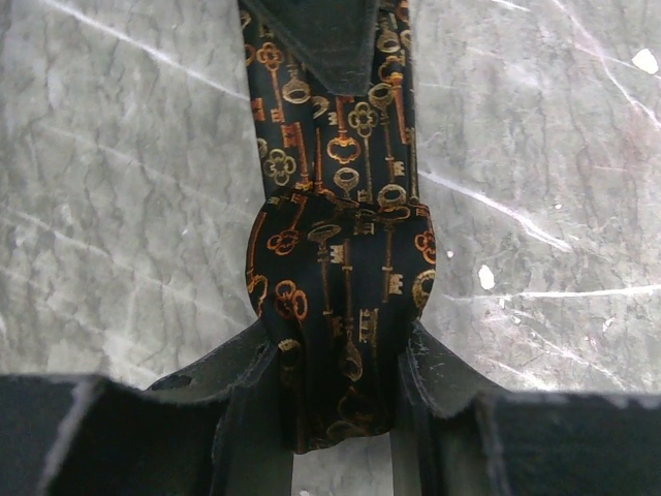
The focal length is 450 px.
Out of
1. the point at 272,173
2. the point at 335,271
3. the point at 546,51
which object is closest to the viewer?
the point at 335,271

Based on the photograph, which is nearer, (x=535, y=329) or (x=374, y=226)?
(x=374, y=226)

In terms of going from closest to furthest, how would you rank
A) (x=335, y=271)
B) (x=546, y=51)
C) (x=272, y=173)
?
(x=335, y=271)
(x=272, y=173)
(x=546, y=51)

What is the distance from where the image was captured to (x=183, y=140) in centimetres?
16.7

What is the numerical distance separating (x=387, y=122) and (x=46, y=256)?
0.419ft

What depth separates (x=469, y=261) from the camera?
156 millimetres

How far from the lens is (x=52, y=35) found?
17.5cm

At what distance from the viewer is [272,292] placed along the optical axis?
4.39 inches

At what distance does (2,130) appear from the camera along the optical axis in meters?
0.17

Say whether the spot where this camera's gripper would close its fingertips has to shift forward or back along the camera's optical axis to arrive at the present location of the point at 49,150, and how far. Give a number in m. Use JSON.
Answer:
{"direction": "forward", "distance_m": 0.020}

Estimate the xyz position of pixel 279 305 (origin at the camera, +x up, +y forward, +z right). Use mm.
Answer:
(-14, 110, -12)

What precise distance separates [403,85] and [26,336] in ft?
0.51

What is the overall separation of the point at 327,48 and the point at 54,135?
0.11 meters

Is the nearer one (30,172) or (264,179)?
(264,179)

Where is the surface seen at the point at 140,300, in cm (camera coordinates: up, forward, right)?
(-1.8, 16.1, -6.6)

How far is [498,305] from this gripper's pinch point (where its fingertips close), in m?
0.05

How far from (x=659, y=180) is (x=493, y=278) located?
75mm

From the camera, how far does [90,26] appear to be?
0.574ft

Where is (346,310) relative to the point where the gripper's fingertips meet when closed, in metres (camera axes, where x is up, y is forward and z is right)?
(0.003, -0.038, -0.002)

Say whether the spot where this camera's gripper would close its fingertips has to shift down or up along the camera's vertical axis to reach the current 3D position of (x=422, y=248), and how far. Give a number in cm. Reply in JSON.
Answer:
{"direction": "up", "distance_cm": 1.8}

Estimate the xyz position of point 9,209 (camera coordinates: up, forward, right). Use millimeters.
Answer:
(14, 168, -114)

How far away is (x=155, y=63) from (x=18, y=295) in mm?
96

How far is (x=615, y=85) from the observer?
0.16m

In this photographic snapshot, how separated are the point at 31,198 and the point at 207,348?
0.274ft

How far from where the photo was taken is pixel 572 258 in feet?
0.51

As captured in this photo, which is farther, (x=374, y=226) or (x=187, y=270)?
(x=187, y=270)

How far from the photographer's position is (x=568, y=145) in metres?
0.16
